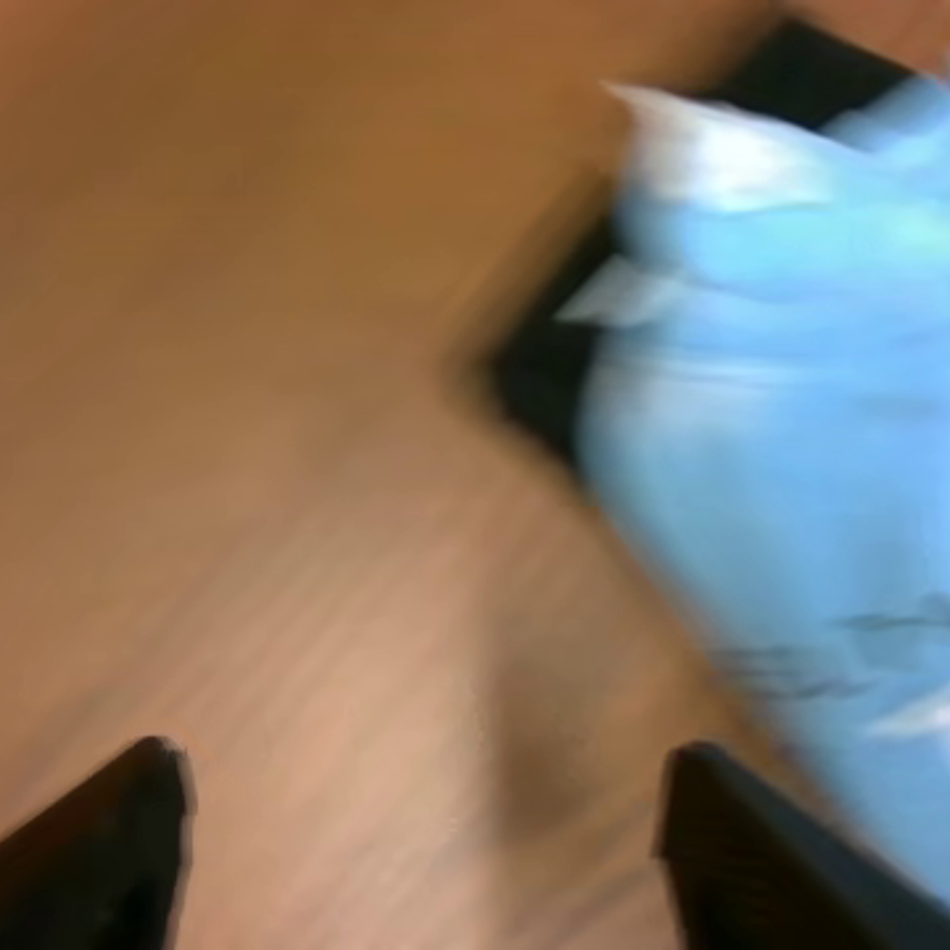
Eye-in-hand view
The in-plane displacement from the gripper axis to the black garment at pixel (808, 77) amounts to 0.112 m right and 0.073 m up.
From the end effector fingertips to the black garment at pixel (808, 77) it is 0.244 m.
